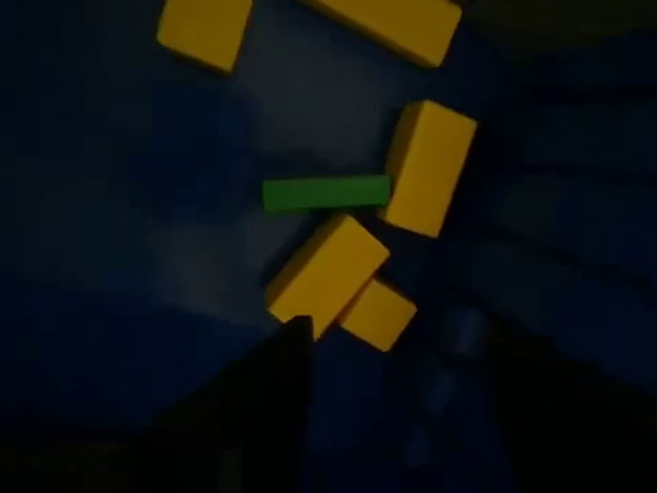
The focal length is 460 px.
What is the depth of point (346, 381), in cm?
24.9
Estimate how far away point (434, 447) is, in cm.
19.5
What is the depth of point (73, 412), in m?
0.214
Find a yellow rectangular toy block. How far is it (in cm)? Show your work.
Pixel: (433, 135)
Edge pixels: (403, 228), (443, 106)
Span in pixels = sqrt((443 - 403)^2 + (228 - 106)^2) = 128 px
True span: about 5.8 cm
Distance from the camera = focal length * true span / span in pixels = 460 * 5.8 / 128 = 20.8 cm
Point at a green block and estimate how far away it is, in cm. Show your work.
Pixel: (358, 190)
Edge pixels: (262, 196), (389, 189)
Span in pixels = sqrt((389 - 262)^2 + (196 - 189)^2) = 127 px
True span: about 5.7 cm
Distance from the camera = focal length * true span / span in pixels = 460 * 5.7 / 127 = 20.6 cm
